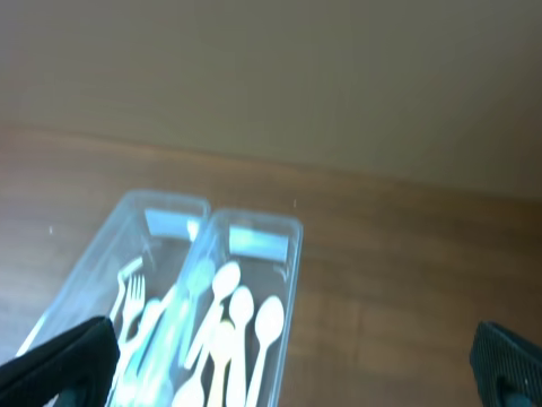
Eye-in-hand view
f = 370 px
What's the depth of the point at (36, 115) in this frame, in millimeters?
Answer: That's 807 mm.
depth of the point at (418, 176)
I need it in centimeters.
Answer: 71.0 cm, roughly.
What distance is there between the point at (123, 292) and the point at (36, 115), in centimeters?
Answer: I get 50.1 cm.
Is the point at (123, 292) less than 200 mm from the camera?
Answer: No.
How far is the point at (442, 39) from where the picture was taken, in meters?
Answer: Around 0.521 m.
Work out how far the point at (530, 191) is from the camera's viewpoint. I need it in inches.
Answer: Roughly 26.7 in from the viewpoint.
